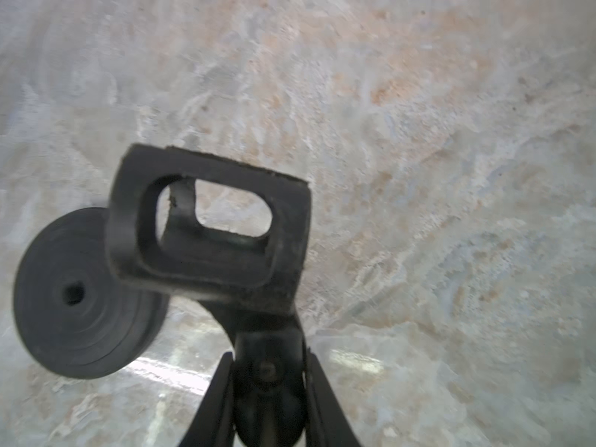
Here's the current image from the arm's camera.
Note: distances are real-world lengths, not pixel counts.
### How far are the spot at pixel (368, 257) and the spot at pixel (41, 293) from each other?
Best guess: 9.7 in.

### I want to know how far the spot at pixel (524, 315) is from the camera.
7.4 in.

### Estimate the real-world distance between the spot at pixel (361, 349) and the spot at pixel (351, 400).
About 1.3 in.

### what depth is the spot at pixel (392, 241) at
Roughly 7.5 in.

